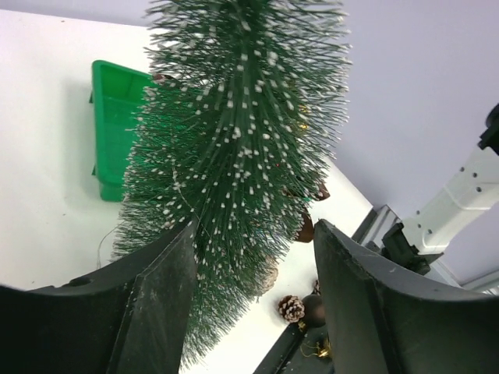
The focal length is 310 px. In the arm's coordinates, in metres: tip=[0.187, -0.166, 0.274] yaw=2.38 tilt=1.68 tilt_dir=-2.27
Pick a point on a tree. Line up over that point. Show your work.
Tree: at (243, 109)
Where the gripper would land: (126, 371)
Gap right in the picture ≈ -0.027 m (measured in the arm's xy plane; from this camera angle, the point appears right of the landing spot)
Gap up in the picture ≈ 0.035 m
Picture right, in the arm's axes = (cos(yaw), sin(yaw)) = (cos(2.38), sin(2.38)) = (-0.724, 0.690)
Picture up, in the arm's axes = (-sin(yaw), cos(yaw)) = (-0.690, -0.724)
Move = gap right * picture right + gap up * picture up = -0.027 * (-0.724, 0.690) + 0.035 * (-0.690, -0.724) = (-0.005, -0.044) m
New position = tip + move = (0.187, -0.166) + (-0.005, -0.044) = (0.182, -0.210) m
Distance to move = sqrt((-0.005)^2 + (-0.044)^2) = 0.044 m
Lined up before moving (within 0.02 m)? 0.044 >= 0.02, so no
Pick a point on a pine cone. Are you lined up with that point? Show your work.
Pine cone: at (290, 307)
Where the gripper would land: (126, 371)
Gap right in the picture ≈ 0.198 m
Gap up in the picture ≈ 0.110 m
Picture right, in the arm's axes = (cos(yaw), sin(yaw)) = (cos(2.38), sin(2.38)) = (-0.724, 0.690)
Picture up, in the arm's axes = (-sin(yaw), cos(yaw)) = (-0.690, -0.724)
Move = gap right * picture right + gap up * picture up = 0.198 * (-0.724, 0.690) + 0.110 * (-0.690, -0.724) = (-0.219, 0.057) m
New position = tip + move = (0.187, -0.166) + (-0.219, 0.057) = (-0.032, -0.109) m
Distance to move = sqrt((-0.219)^2 + 0.057^2) = 0.226 m
Lined up (within 0.02 m)? 0.226 >= 0.02, so no
